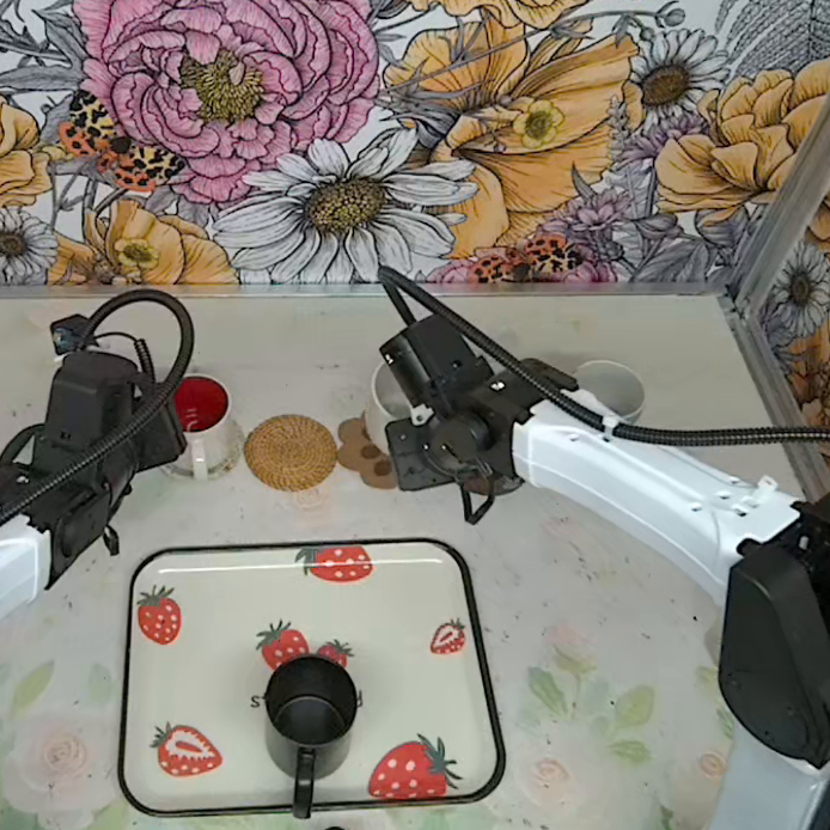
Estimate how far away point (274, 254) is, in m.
1.25
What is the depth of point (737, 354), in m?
1.19
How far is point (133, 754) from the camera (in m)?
0.84
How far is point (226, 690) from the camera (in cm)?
87.2
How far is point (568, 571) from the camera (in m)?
0.98
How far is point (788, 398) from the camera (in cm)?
119.7
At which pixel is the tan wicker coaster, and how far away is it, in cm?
(292, 453), 107.0 cm
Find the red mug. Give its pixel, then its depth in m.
(209, 428), 0.992 m
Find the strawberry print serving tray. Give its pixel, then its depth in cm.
(207, 624), 93.1 cm
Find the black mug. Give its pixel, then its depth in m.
(310, 703), 0.867 m
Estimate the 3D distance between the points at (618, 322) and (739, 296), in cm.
19.4
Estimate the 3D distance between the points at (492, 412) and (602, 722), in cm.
41.2
